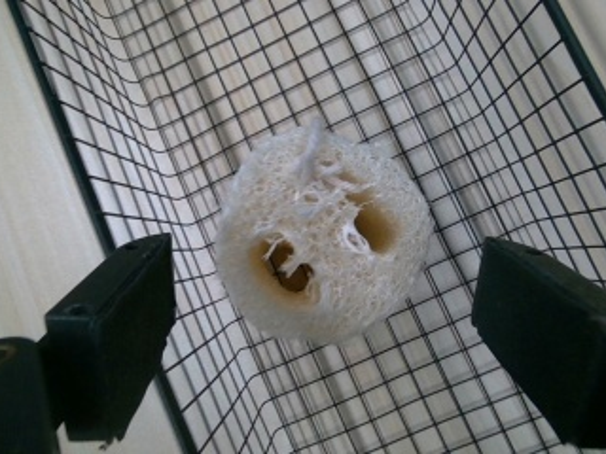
Q1. Work out how far the surface at (536, 273) is from the camera's viewpoint. [centimetres] Leave out the unit.
A1. 8.0

Q2. Work out how far the surface at (292, 411) is from the camera's viewpoint. [centimetres] Leave out the unit.
A2. 19.5

Q3. Work out how far the surface at (601, 127) is from the camera's viewpoint. [centimetres] Leave out the unit.
A3. 18.8

Q4. Work out how far the surface at (243, 290) is from the camera's viewpoint. [centimetres] Leave out the unit.
A4. 11.7

Q5. Work out how far the surface at (61, 69) is from the camera's viewpoint. [centimetres] Leave out the unit.
A5. 21.3

Q6. Work out how far the surface at (161, 254) is from the camera's viewpoint. [centimetres] Leave out the unit.
A6. 9.0

